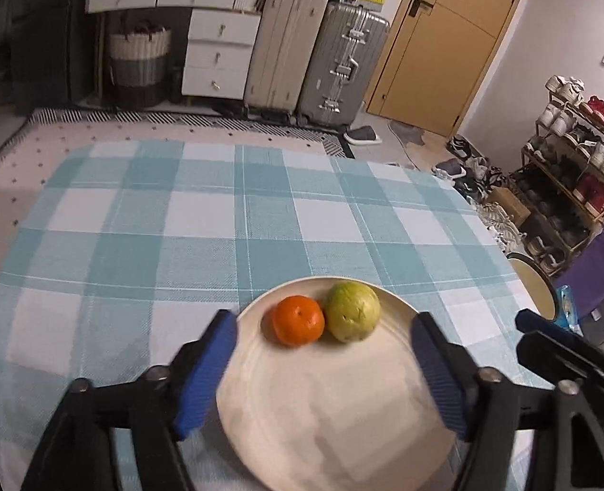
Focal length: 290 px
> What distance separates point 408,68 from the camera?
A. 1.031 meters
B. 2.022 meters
B. 2.022 meters
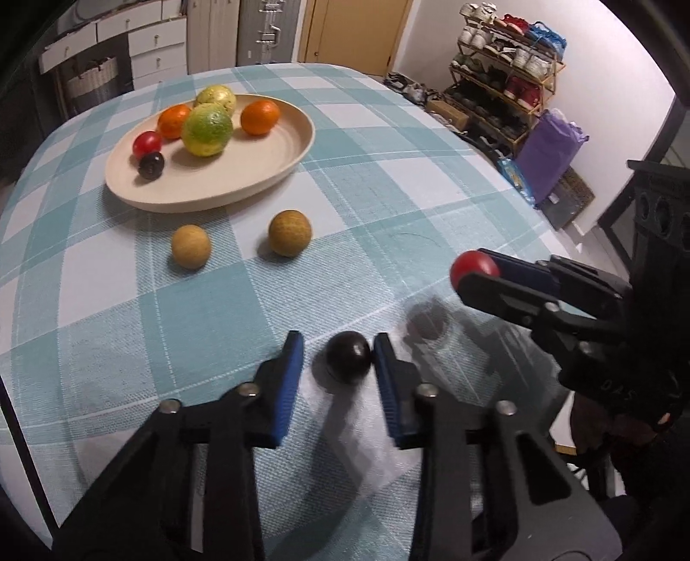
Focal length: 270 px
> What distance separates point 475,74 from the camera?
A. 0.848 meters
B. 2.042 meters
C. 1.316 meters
C. 1.316 meters
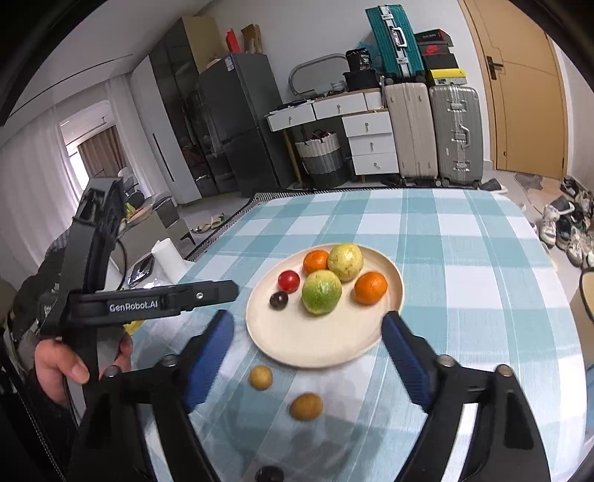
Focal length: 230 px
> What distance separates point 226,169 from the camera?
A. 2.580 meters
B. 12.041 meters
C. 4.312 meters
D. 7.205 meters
A. 2.580 meters
